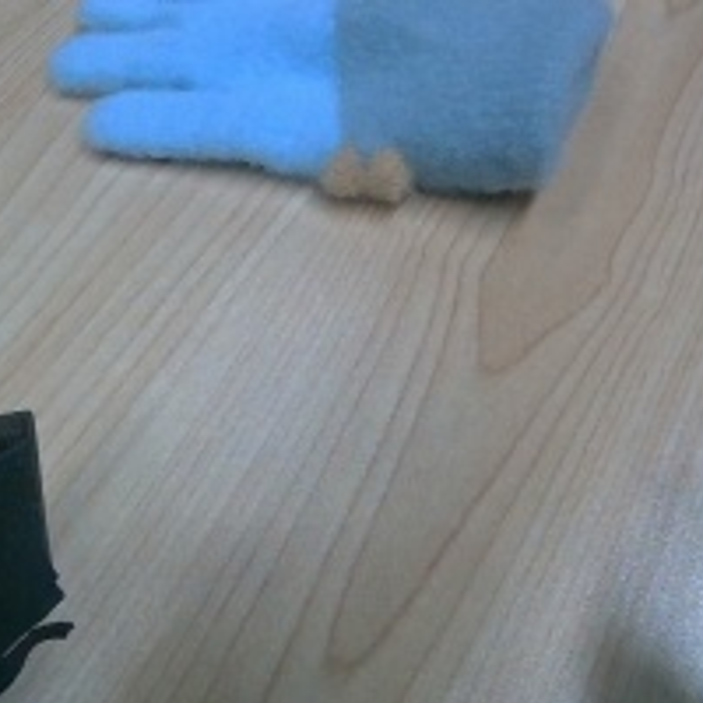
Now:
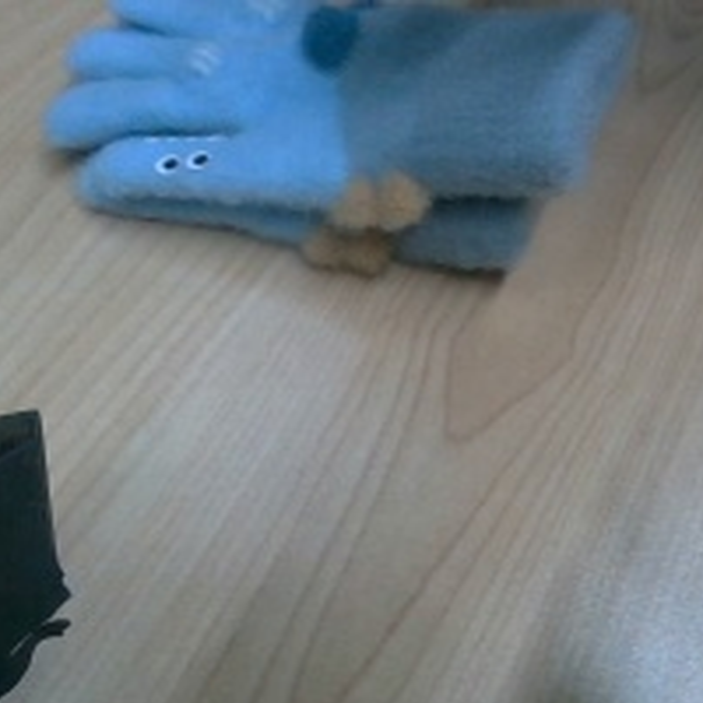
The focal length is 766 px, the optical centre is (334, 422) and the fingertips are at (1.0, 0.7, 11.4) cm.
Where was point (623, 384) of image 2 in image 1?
[665, 309]
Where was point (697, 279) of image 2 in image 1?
out of view
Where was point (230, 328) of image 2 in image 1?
[250, 266]
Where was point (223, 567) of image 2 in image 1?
[252, 508]
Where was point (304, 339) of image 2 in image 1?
[327, 274]
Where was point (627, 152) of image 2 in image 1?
[658, 75]
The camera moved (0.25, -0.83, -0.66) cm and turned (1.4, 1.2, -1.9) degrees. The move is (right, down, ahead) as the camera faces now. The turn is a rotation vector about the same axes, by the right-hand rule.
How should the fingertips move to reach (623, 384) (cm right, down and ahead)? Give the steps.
In image 1: (665, 309)
Lens distortion: small
Without the rotation = (665, 309) rotated by (-1.4, -1.2, 1.9) degrees = (648, 340)
Shift in y = 340 - 384 = -44 px
Pixels from centre = 340 - 422 = -82 px
Depth = (focal length × move down - pixels from centre × move ahead) / shift = (766 × (-0.83) - (-82) × (-0.66)) / (-44) = (-635.78 - 54.12) / (-44) = -689.9 / (-44) = 15.7 cm
Right of the camera = (x - centre x) × depth / focal length = (623 - 334) × 15.7 / 766 = 5.9 cm
Down from the camera = (y - centre y) × depth / focal length = (384 - 422) × 15.7 / 766 = -0.8 cm
Offset = (right, down, depth) - fingertips = (5.9, -0.8, 15.7) - (1.0, 0.7, 11.4) = (4.9, -1.5, 4.3) cm
Would closing now pinch that exact spot? no
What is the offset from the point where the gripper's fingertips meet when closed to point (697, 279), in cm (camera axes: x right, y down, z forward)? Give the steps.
In image 1: out of view, so can't triangulate
Estimated depth ≈ 16.8 cm
Right of the camera = (x - centre x) × depth / focal length = (697 - 334) × 16.8 / 766 = 8.0 cm
Down from the camera = (y - centre y) × depth / focal length = (279 - 422) × 16.8 / 766 = -3.1 cm
Offset = (right, down, depth) - fingertips = (8.0, -3.1, 16.8) - (1.0, 0.7, 11.4) = (7.0, -3.8, 5.4) cm
Would closing now pinch that exact spot? no
